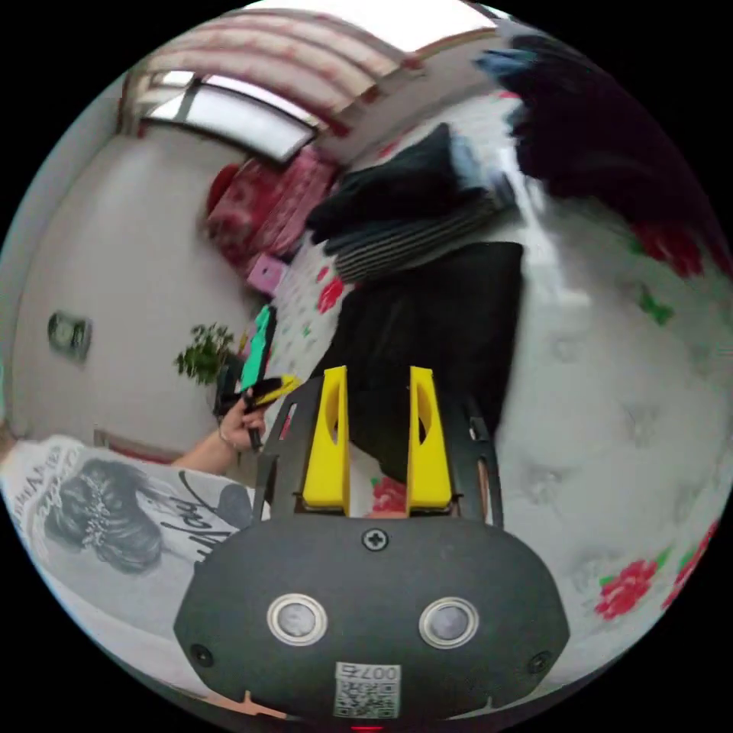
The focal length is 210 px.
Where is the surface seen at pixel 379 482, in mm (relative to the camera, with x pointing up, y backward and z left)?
(-163, -303, -18)

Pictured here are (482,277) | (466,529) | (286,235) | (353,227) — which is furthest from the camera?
(286,235)

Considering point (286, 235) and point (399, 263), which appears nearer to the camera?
point (399, 263)

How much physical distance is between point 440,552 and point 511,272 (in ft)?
0.980

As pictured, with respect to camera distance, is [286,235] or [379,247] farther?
[286,235]

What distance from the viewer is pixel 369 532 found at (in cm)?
4.6

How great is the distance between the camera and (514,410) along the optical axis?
20.3 centimetres

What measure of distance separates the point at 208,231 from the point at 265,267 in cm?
61.4

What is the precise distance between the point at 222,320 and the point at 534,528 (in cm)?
209.0

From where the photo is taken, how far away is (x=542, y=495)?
0.150 metres

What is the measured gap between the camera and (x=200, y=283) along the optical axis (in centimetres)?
134.7

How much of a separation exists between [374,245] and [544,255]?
11.88 inches

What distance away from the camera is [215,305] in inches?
58.60

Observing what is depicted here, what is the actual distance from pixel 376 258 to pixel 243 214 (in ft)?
4.390

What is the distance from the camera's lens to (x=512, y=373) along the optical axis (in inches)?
8.47

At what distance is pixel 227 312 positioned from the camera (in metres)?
1.560

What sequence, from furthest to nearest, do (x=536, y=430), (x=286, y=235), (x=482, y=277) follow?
1. (x=286, y=235)
2. (x=482, y=277)
3. (x=536, y=430)

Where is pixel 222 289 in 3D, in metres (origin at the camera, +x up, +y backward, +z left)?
(0.724, -1.472, 1.219)

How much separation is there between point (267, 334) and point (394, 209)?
933mm

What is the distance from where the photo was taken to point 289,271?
4.242 feet

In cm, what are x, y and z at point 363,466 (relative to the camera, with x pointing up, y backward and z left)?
(-15.0, -33.4, 0.8)

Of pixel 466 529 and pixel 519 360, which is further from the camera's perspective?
pixel 519 360

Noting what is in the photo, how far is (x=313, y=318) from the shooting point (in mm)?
705
